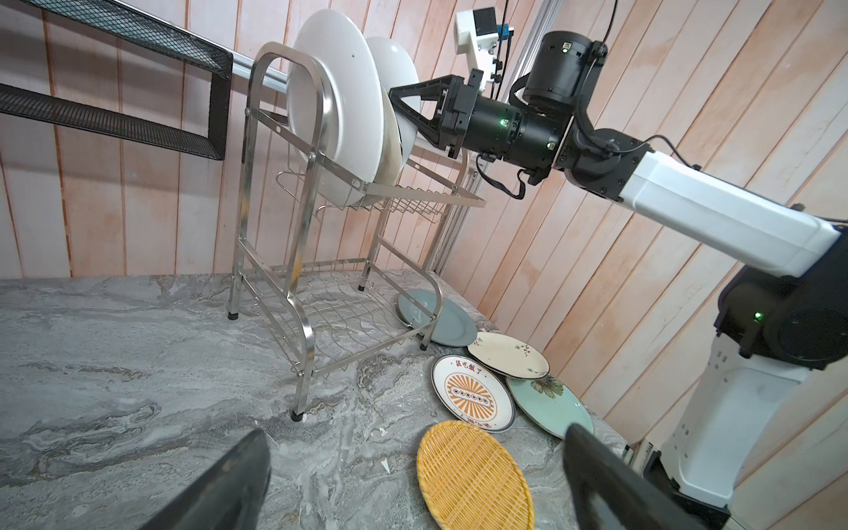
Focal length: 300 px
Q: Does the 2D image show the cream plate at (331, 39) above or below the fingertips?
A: above
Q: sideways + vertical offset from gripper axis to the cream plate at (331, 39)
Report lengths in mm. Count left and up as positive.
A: 83, 153
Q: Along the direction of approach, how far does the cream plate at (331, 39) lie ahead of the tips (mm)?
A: 321
